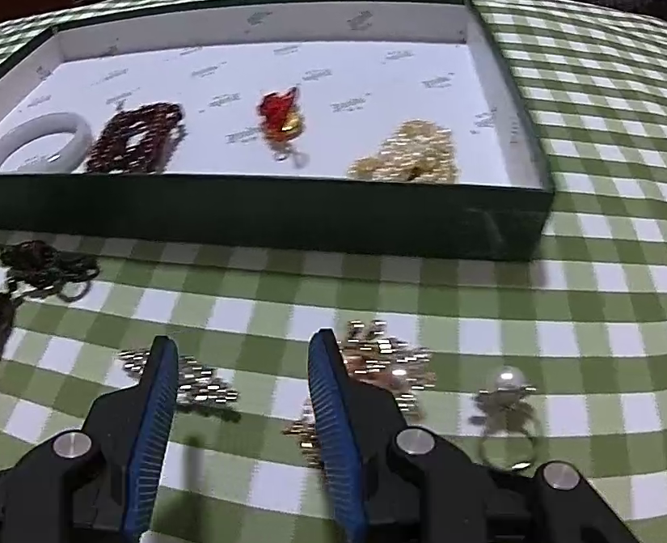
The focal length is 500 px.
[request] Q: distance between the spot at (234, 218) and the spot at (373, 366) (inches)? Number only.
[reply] 3.0
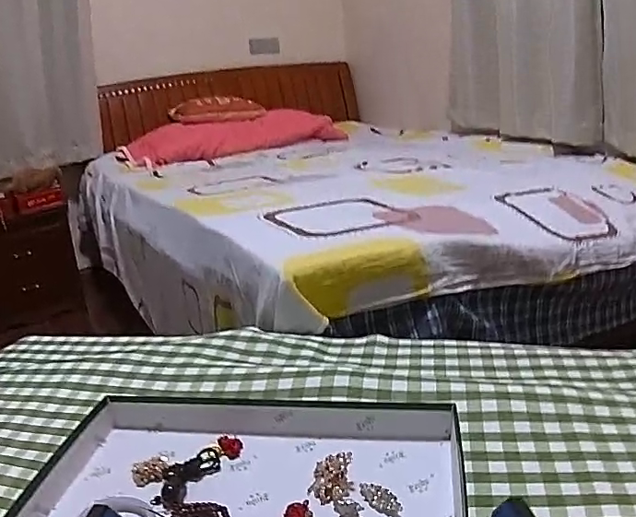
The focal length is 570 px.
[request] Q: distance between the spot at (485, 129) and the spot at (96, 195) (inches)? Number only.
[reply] 61.4
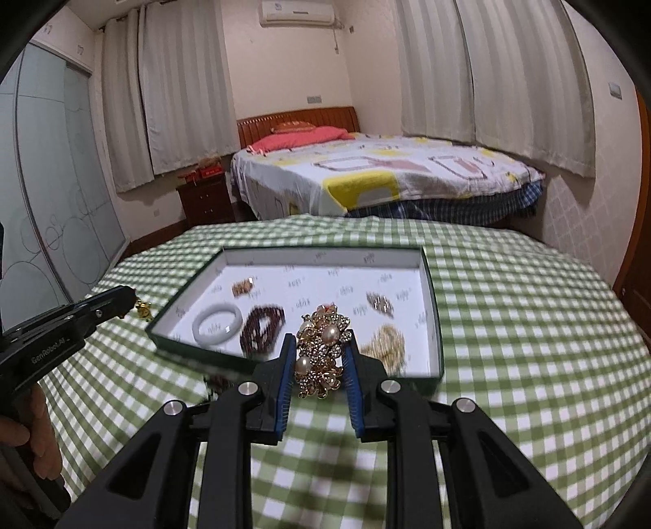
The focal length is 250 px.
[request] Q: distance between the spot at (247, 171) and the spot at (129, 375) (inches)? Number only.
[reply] 60.3
